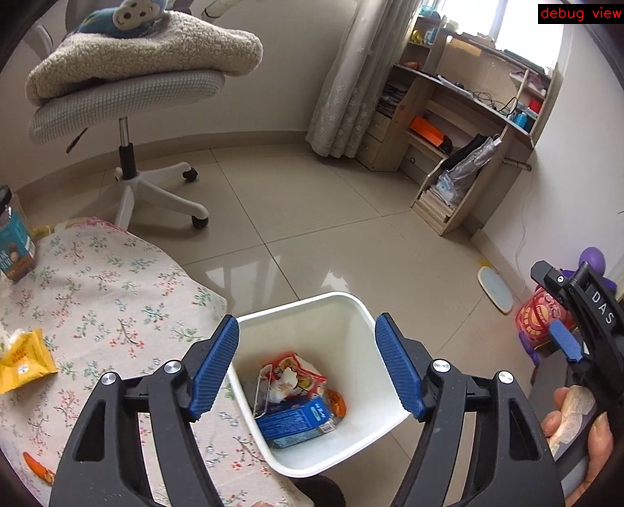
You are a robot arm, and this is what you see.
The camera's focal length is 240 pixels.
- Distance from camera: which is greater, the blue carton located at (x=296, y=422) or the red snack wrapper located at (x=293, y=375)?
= red snack wrapper
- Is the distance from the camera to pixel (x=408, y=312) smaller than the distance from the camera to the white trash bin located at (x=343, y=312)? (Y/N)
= N.
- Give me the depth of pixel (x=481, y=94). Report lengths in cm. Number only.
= 79.2
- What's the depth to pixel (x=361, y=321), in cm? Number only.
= 36.2
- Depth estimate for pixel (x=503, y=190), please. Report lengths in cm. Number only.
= 96.8
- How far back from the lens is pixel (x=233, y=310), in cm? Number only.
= 59.1
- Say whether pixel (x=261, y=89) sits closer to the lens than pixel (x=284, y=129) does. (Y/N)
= Y.
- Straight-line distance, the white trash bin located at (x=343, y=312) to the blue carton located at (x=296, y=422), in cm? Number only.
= 22.3
